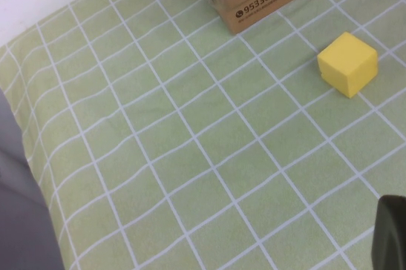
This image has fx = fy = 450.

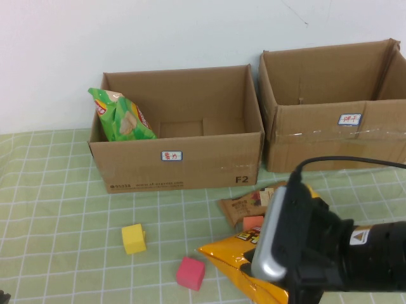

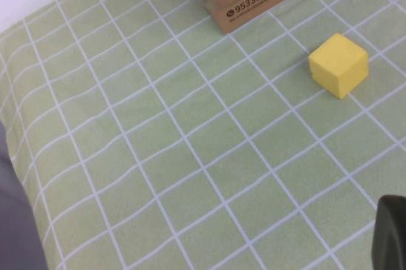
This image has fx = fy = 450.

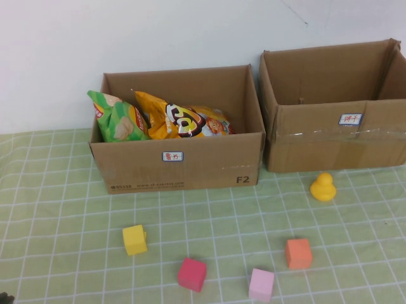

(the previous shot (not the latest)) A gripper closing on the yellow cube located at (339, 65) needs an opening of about 49 millimetres.
